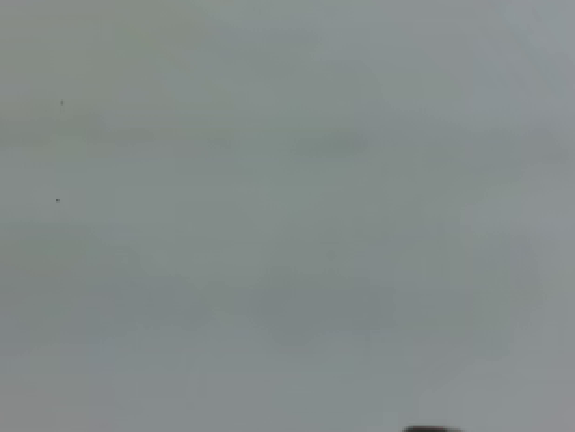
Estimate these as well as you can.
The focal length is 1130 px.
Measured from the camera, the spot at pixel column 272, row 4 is 58 cm away.
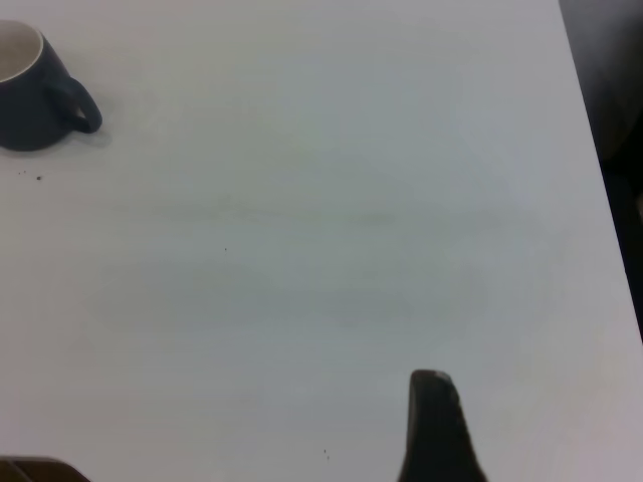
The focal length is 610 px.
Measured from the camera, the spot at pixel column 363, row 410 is 46 cm away.
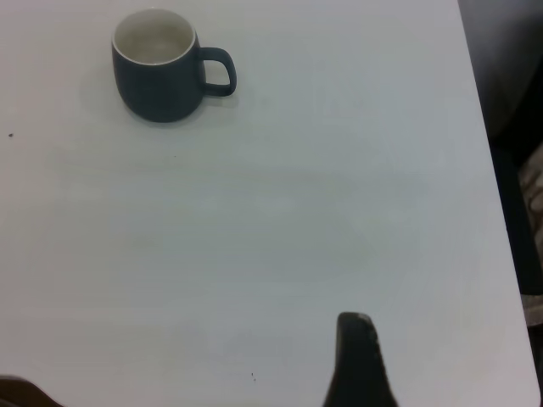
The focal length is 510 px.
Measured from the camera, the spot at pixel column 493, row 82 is 104 cm away.
